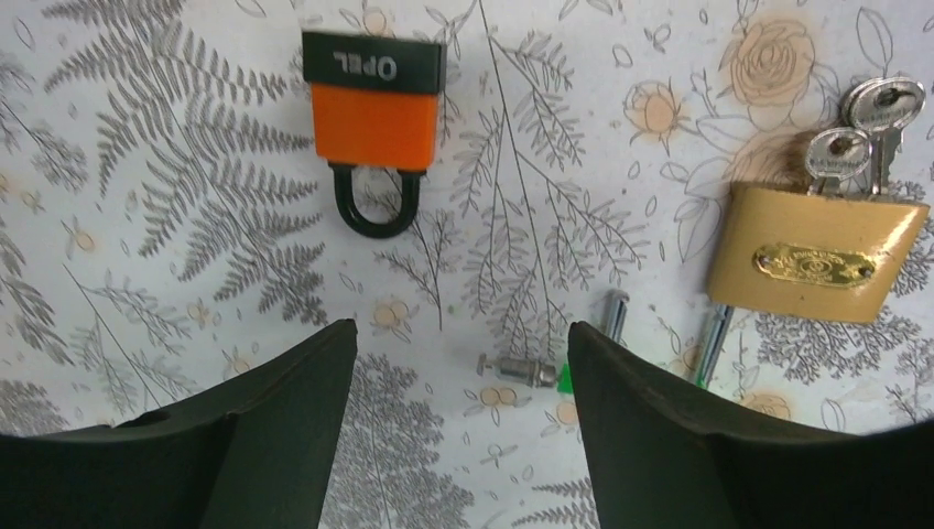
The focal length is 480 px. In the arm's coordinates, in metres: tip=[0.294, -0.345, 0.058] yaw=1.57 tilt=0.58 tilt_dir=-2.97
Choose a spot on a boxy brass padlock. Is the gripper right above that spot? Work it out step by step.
Boxy brass padlock: at (812, 252)
Where the gripper would land: (477, 278)
Gap right in the picture ≈ 0.118 m
Gap up in the picture ≈ 0.020 m
Picture right, in the arm's axes = (cos(yaw), sin(yaw)) = (cos(1.57), sin(1.57)) = (0.001, 1.000)
Picture up, in the arm's axes = (-sin(yaw), cos(yaw)) = (-1.000, 0.001)
Move = gap right · picture right + gap up · picture up = 0.118 · (0.001, 1.000) + 0.020 · (-1.000, 0.001) = (-0.020, 0.118) m
Goal = tip + move = (0.294, -0.345) + (-0.020, 0.118) = (0.274, -0.227) m
Length of the move = √((-0.020)² + 0.118²) = 0.120 m
Lined up (within 0.02 m)? 0.120 ≥ 0.02, so no
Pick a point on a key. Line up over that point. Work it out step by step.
Key: at (883, 104)
Where the gripper would land: (477, 278)
Gap right in the picture ≈ 0.135 m
Gap up in the picture ≈ 0.069 m
Picture right, in the arm's axes = (cos(yaw), sin(yaw)) = (cos(1.57), sin(1.57)) = (0.001, 1.000)
Picture up, in the arm's axes = (-sin(yaw), cos(yaw)) = (-1.000, 0.001)
Move = gap right · picture right + gap up · picture up = 0.135 · (0.001, 1.000) + 0.069 · (-1.000, 0.001) = (-0.069, 0.135) m
Goal = tip + move = (0.294, -0.345) + (-0.069, 0.135) = (0.225, -0.210) m
Length of the move = √((-0.069)² + 0.135²) = 0.152 m
Lined up to begin with (within 0.02 m)? 0.152 ≥ 0.02, so no
